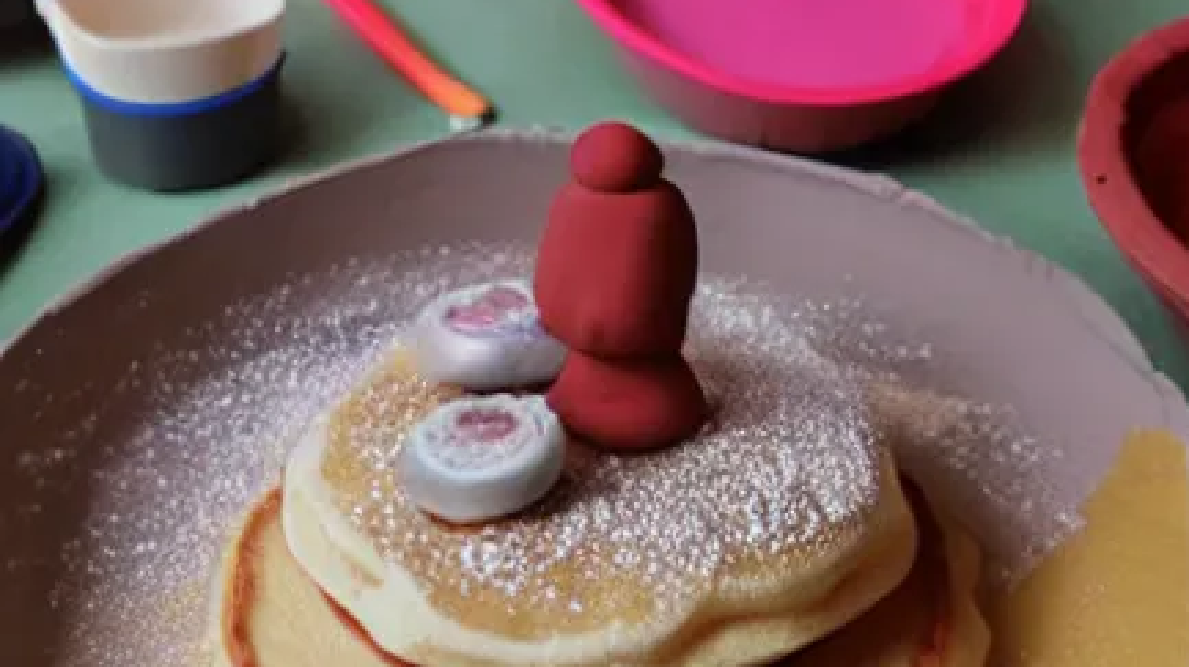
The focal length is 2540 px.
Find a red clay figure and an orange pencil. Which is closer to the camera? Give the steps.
Red clay figure: pixel (621, 295), depth ≈ 42.5 cm
Orange pencil: pixel (391, 39), depth ≈ 59.8 cm
Depths: 42.5 < 59.8
Closer: red clay figure
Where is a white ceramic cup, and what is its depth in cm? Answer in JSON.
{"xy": [166, 17], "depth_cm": 57.2}
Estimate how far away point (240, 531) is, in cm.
46.6
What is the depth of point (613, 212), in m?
0.42
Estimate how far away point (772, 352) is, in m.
0.47
